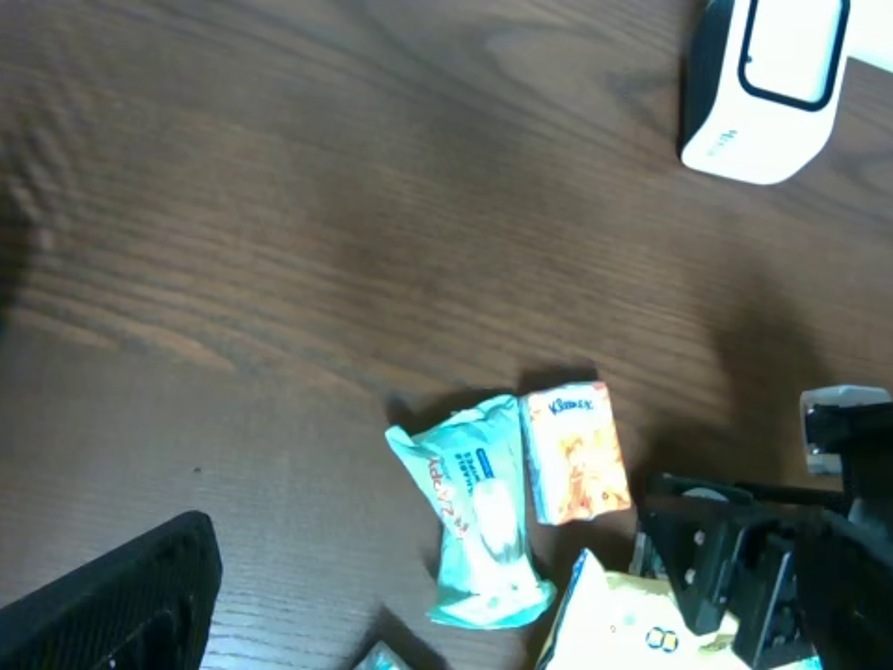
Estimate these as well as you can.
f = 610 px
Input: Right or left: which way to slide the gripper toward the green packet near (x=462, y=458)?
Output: left
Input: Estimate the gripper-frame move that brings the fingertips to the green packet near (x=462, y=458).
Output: left 0.020 metres, down 0.124 metres and forward 0.184 metres
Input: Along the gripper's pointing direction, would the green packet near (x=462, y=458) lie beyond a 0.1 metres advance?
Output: yep
